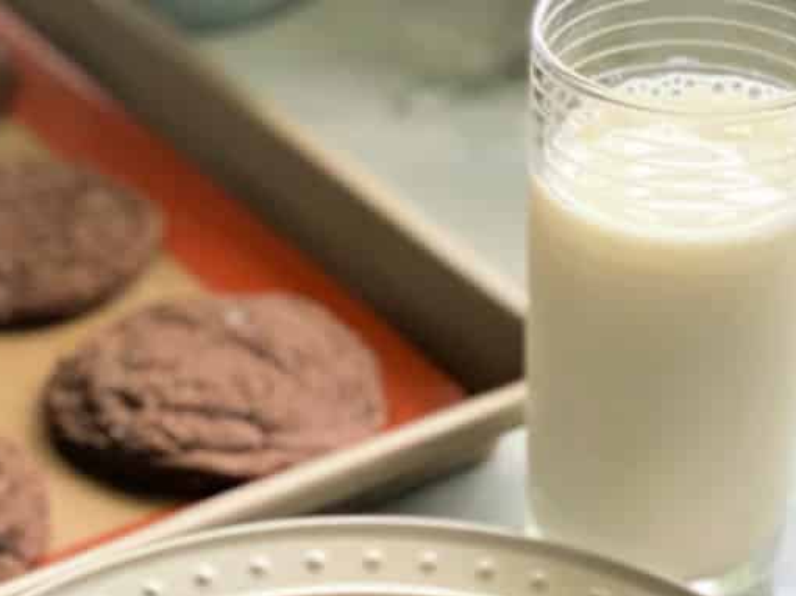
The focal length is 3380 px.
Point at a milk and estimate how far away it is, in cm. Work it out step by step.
Pixel: (676, 317)
Endpoints: (650, 564), (700, 77)
Size in the image = √((700 - 650)² + (564 - 77)²) = 490 px
True size ≈ 10.5 cm
Depth = focal length · true size / size in the image = 3380 · 10.5 / 490 = 72.4 cm
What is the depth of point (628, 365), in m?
0.731
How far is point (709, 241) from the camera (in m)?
0.705
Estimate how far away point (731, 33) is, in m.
0.728
